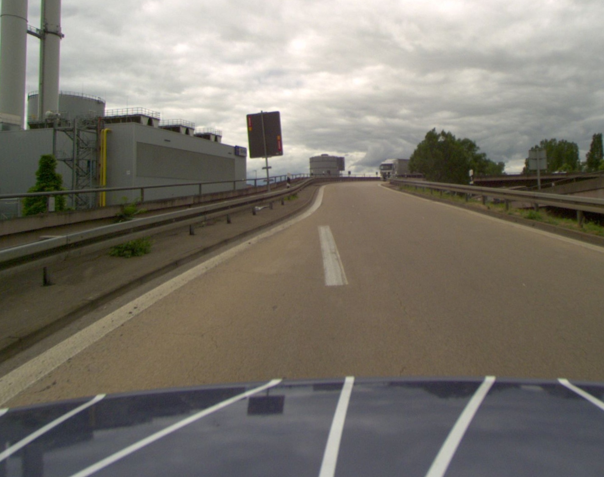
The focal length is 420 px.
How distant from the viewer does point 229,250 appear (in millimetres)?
8986

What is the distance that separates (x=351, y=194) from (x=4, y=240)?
21017 mm

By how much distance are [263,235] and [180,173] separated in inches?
2561

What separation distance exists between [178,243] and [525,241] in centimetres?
766

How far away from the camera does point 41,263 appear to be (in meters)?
5.07

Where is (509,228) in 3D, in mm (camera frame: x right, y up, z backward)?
(5791, 234, -11070)

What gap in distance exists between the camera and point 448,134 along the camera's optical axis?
39787 millimetres

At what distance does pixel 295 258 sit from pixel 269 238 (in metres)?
2.49

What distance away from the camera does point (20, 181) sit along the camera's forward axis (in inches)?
2714

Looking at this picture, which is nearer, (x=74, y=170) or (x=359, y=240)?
(x=359, y=240)

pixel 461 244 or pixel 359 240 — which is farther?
pixel 359 240

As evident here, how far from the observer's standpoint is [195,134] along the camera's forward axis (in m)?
77.5

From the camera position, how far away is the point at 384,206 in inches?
714

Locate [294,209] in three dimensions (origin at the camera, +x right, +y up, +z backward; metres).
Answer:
(-0.21, 1.13, -16.04)

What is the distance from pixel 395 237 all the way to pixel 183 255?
5.05 m

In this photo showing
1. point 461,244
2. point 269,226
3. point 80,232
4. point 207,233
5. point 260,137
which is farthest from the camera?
point 260,137

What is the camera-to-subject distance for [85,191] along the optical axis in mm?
65156

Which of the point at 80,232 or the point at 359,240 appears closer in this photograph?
the point at 80,232

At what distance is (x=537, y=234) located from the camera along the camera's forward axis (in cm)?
991

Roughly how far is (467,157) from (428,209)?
25511 mm

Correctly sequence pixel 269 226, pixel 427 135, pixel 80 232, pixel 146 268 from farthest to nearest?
pixel 427 135 → pixel 269 226 → pixel 80 232 → pixel 146 268

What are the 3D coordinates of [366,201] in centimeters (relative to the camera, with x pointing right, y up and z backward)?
(342, 191, -2114)

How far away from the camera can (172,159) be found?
69.7 meters
